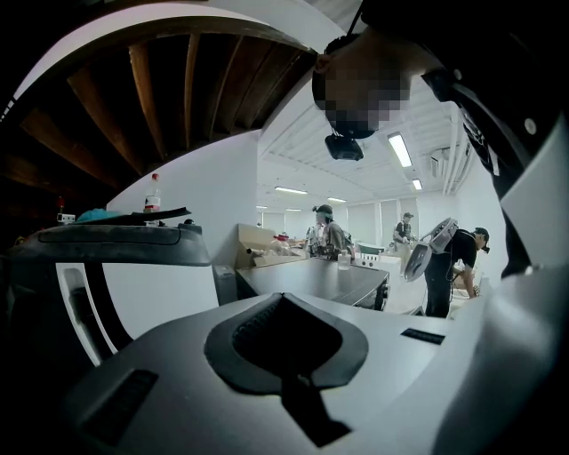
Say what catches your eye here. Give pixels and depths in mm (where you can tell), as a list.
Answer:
- white appliance (134, 294)
- washing machine (320, 280): 530 mm

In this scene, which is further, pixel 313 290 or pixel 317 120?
pixel 317 120

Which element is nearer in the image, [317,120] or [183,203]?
[183,203]

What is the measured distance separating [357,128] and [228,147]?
1.534 m

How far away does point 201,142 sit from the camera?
47.90 inches

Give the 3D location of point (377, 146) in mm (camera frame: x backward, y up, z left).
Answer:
(-1686, 1303, -1539)

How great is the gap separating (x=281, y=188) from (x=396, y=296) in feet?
13.177

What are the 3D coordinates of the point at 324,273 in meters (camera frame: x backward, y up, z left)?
(-0.614, -0.223, -0.212)

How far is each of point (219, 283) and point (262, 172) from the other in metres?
3.083

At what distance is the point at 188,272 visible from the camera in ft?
0.868

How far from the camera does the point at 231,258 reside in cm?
154.1

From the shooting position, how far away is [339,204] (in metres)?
5.504

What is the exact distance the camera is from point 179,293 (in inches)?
9.12

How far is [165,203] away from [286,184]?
11.940ft

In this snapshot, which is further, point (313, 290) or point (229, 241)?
point (229, 241)

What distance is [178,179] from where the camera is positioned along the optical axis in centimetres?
115.6

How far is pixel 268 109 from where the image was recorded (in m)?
1.342

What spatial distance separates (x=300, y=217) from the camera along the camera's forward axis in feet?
20.665
